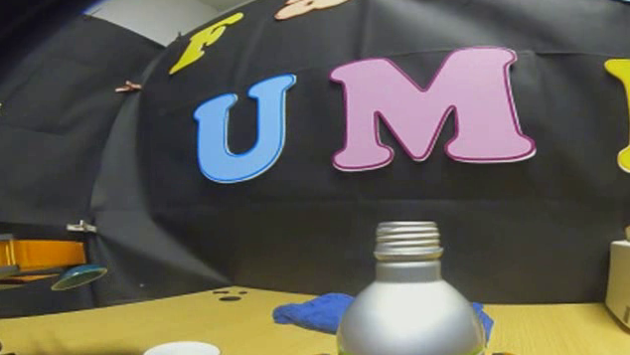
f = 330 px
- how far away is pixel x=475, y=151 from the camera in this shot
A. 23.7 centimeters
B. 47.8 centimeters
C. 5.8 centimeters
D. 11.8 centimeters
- B
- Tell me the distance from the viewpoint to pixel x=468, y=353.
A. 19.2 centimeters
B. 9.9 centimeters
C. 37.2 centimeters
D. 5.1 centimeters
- B
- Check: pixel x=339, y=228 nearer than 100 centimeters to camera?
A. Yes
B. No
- A
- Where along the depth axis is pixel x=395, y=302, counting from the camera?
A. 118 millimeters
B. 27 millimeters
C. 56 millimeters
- A
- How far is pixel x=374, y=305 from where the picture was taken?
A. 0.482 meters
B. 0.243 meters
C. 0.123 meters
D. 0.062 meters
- C
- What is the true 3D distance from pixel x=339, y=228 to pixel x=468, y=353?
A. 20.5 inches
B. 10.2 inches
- A
